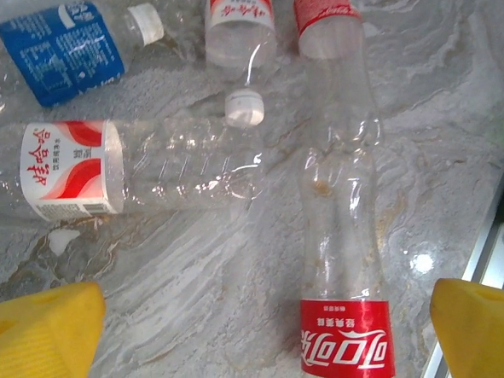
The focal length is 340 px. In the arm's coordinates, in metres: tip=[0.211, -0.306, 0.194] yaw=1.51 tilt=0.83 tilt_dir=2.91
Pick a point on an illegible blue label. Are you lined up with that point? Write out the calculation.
Illegible blue label: pixel (62, 49)
Spot straight below the gripper: (223, 302)
Offset right in the image ≈ -0.127 m
Offset up in the image ≈ 0.167 m
Image right, in the arm's axes = (cos(yaw), sin(yaw)) = (cos(1.51), sin(1.51)) = (0.061, 0.998)
Image up, in the arm's axes = (-sin(yaw), cos(yaw)) = (-0.998, 0.061)
Move = offset right × image right + offset up × image up = -0.127 × (0.061, 0.998) + 0.167 × (-0.998, 0.061) = (-0.174, -0.117) m
Target = tip + move = (0.211, -0.306) + (-0.174, -0.117) = (0.037, -0.423) m
Distance to move = √((-0.174)² + (-0.117)²) = 0.210 m
Lined up (within 0.02 m)? 0.210 ≥ 0.02, so no
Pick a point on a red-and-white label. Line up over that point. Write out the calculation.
Red-and-white label: pixel (346, 334)
Spot straight below the gripper: (223, 302)
Offset right in the image ≈ 0.073 m
Offset up in the image ≈ -0.020 m
Image right, in the arm's axes = (cos(yaw), sin(yaw)) = (cos(1.51), sin(1.51)) = (0.061, 0.998)
Image up, in the arm's axes = (-sin(yaw), cos(yaw)) = (-0.998, 0.061)
Move = offset right × image right + offset up × image up = 0.073 × (0.061, 0.998) + (-0.020) × (-0.998, 0.061) = (0.024, 0.072) m
Target = tip + move = (0.211, -0.306) + (0.024, 0.072) = (0.235, -0.234) m
Distance to move = √(0.024² + 0.072²) = 0.076 m
Lined up before the move (within 0.02 m)? 0.076 ≥ 0.02, so no
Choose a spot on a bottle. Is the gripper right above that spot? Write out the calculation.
Bottle: pixel (78, 169)
Spot straight below the gripper: (223, 302)
Offset right in the image ≈ -0.099 m
Offset up in the image ≈ 0.076 m
Image right, in the arm's axes = (cos(yaw), sin(yaw)) = (cos(1.51), sin(1.51)) = (0.061, 0.998)
Image up, in the arm's axes = (-sin(yaw), cos(yaw)) = (-0.998, 0.061)
Move = offset right × image right + offset up × image up = -0.099 × (0.061, 0.998) + 0.076 × (-0.998, 0.061) = (-0.082, -0.094) m
Target = tip + move = (0.211, -0.306) + (-0.082, -0.094) = (0.129, -0.400) m
Distance to move = √((-0.082)² + (-0.094)²) = 0.125 m
Lined up (within 0.02 m)? 0.125 ≥ 0.02, so no
